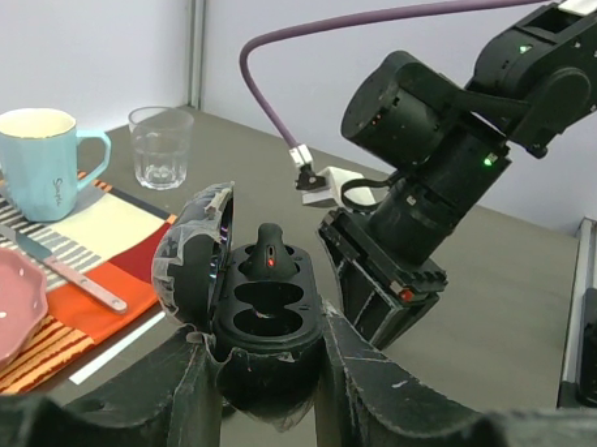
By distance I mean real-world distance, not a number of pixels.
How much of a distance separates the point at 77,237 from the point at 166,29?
50.7cm

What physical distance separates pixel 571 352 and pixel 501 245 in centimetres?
19.8

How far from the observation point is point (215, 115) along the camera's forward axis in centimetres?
103.1

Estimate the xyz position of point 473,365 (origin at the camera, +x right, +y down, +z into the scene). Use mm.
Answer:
(165, 134, 484)

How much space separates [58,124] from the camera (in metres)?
0.555

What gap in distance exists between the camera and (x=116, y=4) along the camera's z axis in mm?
789

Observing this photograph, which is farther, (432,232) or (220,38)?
(220,38)

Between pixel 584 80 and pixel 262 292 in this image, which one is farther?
pixel 584 80

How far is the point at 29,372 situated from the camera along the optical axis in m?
0.378

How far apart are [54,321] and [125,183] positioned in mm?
283

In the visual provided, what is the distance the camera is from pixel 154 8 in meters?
0.862

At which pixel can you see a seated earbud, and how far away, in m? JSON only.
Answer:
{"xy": [270, 257], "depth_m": 0.135}

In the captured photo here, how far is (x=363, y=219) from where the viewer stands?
422 mm

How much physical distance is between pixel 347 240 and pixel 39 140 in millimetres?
330

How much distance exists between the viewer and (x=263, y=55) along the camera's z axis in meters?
0.927

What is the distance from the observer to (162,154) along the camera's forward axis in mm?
658

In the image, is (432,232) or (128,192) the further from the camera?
(128,192)

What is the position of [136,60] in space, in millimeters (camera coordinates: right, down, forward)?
(-279, -279, 867)

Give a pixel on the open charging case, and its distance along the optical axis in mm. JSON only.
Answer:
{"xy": [261, 313], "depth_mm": 126}
